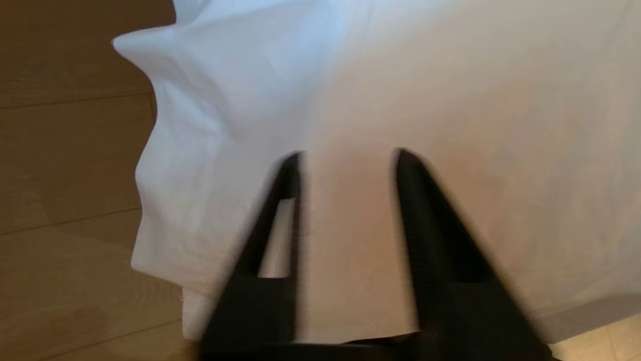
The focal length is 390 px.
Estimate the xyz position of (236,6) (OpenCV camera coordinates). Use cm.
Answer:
(-3.5, -7.3, 16.0)

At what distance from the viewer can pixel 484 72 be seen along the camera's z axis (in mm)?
177

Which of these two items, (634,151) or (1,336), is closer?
(634,151)

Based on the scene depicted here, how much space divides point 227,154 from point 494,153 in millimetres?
134

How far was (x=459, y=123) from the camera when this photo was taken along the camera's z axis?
0.18m

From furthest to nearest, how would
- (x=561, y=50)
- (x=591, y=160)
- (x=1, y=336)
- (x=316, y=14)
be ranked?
(x=1, y=336), (x=591, y=160), (x=561, y=50), (x=316, y=14)

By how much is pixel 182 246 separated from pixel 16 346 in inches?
22.16

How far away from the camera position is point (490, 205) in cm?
21.0

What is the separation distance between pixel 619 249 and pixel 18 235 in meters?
0.74

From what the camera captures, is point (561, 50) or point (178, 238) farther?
point (178, 238)

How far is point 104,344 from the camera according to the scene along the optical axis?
61.1 cm

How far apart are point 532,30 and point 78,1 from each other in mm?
757

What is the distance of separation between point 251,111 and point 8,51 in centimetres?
67.8

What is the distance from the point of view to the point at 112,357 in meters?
0.61

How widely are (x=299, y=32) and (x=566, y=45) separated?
128 millimetres

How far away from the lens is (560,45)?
7.14 inches

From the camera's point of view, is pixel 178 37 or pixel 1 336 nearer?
pixel 178 37

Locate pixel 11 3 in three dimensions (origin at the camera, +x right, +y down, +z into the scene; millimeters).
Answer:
(-518, -296, 630)

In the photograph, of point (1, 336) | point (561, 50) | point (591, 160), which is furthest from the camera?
point (1, 336)

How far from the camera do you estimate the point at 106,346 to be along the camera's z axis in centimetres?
61.2

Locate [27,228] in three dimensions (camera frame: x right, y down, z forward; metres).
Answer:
(-0.460, 0.075, 0.593)

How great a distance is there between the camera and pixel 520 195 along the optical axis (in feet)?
0.69

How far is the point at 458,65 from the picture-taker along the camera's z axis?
6.83 inches
